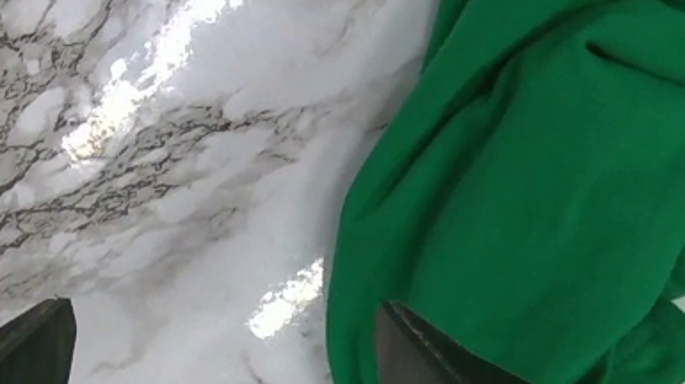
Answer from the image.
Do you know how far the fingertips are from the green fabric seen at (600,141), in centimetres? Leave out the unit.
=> 10.5
